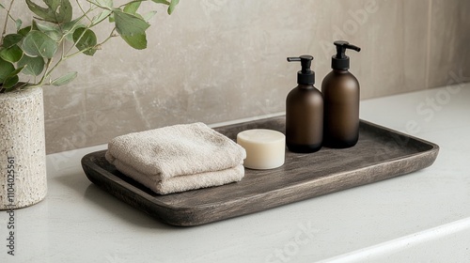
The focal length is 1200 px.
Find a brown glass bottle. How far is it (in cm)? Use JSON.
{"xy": [340, 101], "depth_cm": 198.9}
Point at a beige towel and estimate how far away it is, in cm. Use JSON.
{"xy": [177, 157], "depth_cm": 179.0}
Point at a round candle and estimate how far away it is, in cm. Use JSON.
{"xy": [262, 148], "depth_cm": 188.6}
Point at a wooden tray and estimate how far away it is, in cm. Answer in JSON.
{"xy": [274, 184], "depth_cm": 183.4}
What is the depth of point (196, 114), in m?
2.15
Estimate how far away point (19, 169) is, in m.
1.76
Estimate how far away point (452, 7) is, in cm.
237.9
